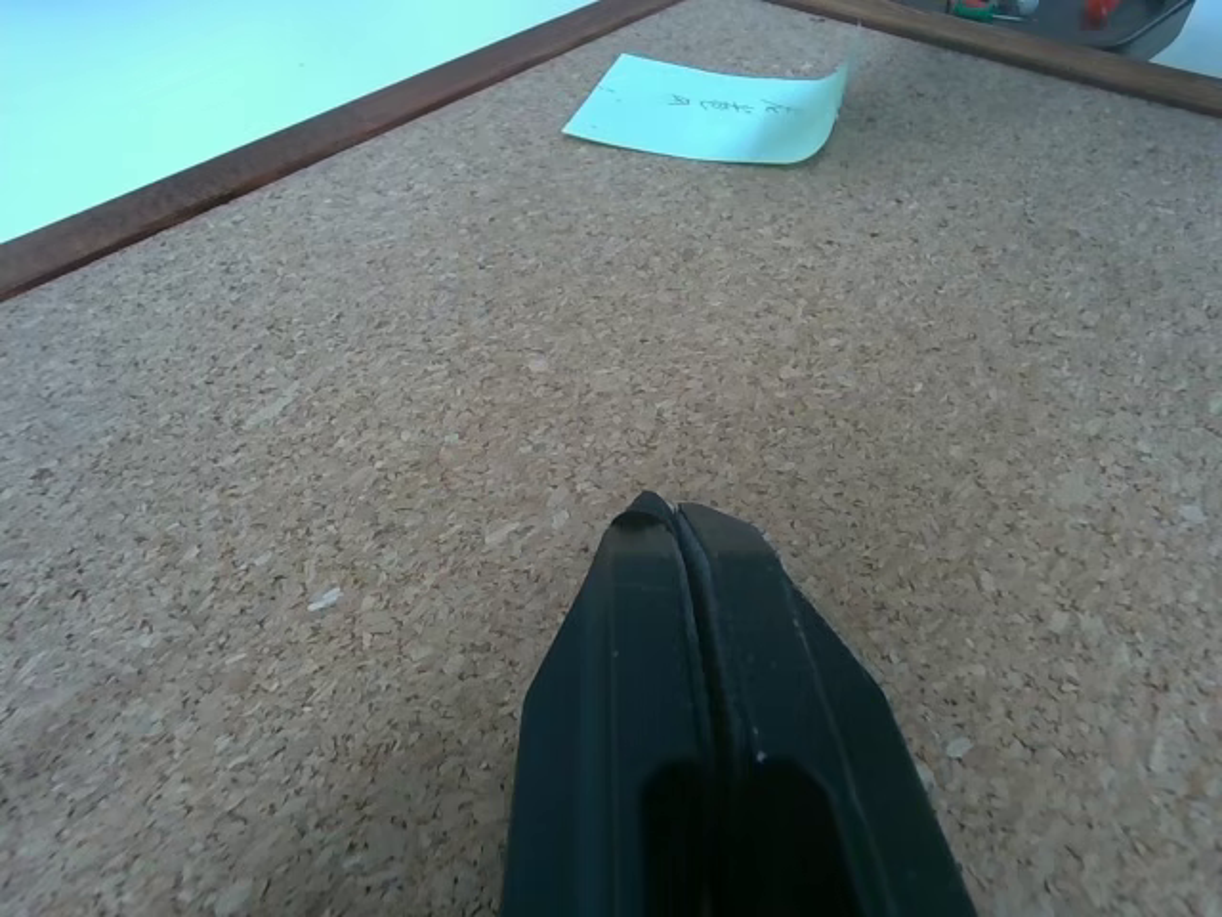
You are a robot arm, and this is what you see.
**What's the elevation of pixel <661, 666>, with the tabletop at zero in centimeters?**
Approximately 2.6 cm.

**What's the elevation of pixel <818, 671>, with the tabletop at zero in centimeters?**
Approximately 2.5 cm.

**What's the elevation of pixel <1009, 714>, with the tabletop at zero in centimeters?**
Approximately 0.0 cm.

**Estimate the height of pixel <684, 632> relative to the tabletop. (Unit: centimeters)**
Approximately 2.4 cm.

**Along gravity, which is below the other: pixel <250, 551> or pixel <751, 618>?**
Pixel <250, 551>.

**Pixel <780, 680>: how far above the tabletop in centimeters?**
Approximately 2.7 cm.

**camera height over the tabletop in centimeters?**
Approximately 8.9 cm.

